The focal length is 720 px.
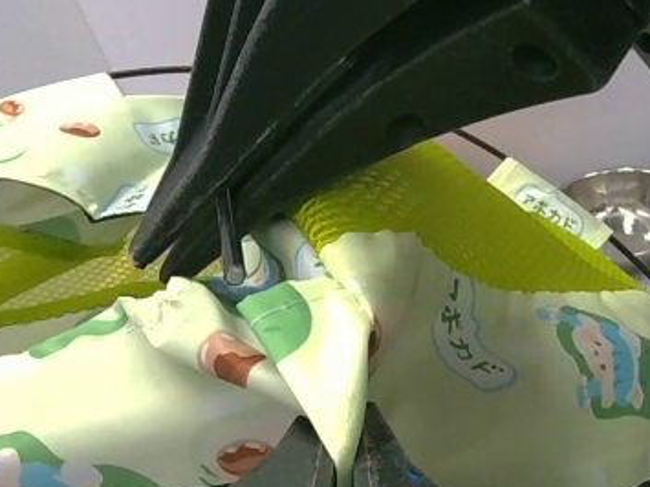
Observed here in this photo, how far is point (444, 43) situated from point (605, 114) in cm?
71.7

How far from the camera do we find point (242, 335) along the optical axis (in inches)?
5.52

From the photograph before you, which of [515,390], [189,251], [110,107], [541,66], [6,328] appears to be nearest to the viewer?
[541,66]

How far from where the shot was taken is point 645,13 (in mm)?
117

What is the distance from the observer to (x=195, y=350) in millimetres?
143

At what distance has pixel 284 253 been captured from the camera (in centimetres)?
16.3

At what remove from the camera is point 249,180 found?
0.16m

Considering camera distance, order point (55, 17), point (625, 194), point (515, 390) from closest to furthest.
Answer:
point (515, 390) < point (625, 194) < point (55, 17)

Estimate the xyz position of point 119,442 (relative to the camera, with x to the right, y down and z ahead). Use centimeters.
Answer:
(-4.7, 4.5, 16.2)

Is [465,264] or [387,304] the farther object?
[465,264]

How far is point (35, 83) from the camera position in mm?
846

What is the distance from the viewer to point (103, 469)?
0.543 ft

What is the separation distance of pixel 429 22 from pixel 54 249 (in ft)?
0.79

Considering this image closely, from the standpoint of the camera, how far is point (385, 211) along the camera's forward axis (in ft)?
0.56

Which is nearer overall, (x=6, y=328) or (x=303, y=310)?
(x=303, y=310)

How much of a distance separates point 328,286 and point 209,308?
28 mm

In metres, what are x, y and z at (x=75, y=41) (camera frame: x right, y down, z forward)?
(-0.299, -0.241, 0.906)

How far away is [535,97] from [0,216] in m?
0.26

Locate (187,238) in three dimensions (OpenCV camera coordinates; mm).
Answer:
(-32, -1, 171)

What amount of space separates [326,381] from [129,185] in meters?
0.23

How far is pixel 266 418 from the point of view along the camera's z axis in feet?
0.48

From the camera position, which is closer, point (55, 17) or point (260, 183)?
point (260, 183)

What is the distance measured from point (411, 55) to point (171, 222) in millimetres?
69
